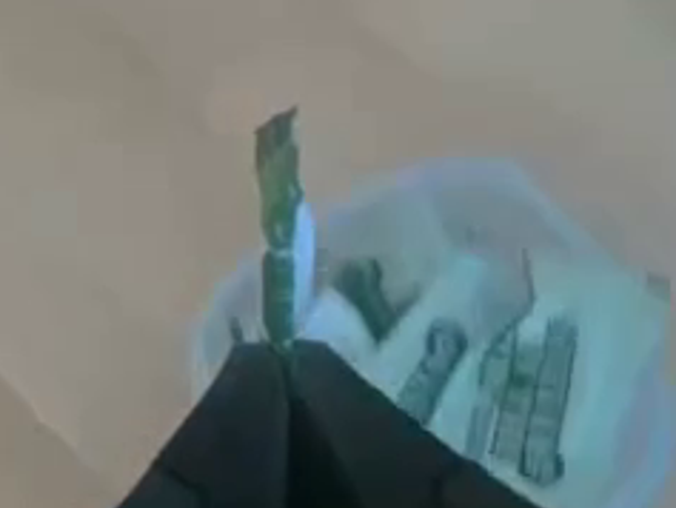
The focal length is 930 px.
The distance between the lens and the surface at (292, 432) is 3.3in.
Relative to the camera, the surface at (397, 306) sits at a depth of 9.1in.
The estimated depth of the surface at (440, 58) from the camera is 9.9in.
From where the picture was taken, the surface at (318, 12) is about 9.9in away.
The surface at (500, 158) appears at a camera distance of 9.8in.
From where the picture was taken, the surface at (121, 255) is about 9.6in away.
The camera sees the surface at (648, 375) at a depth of 9.6in.
